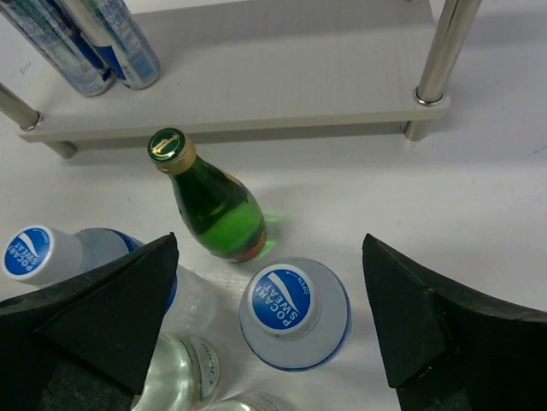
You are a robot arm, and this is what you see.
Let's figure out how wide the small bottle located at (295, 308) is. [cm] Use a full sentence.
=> The small bottle located at (295, 308) measures 5.7 centimetres across.
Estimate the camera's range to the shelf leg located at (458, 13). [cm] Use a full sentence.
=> Measured from the camera, the shelf leg located at (458, 13) is 25.0 centimetres away.
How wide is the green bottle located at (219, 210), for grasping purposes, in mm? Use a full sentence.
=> The physical width of the green bottle located at (219, 210) comes out to 50 millimetres.
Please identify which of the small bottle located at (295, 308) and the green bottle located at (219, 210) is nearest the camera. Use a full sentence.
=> Of the small bottle located at (295, 308) and the green bottle located at (219, 210), nearest the camera position is the small bottle.
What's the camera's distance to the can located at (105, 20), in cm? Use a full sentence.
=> The range from the camera to the can located at (105, 20) is 32.2 centimetres.
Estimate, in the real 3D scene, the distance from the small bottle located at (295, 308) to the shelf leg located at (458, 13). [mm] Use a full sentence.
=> The distance of the small bottle located at (295, 308) from the shelf leg located at (458, 13) is about 252 millimetres.
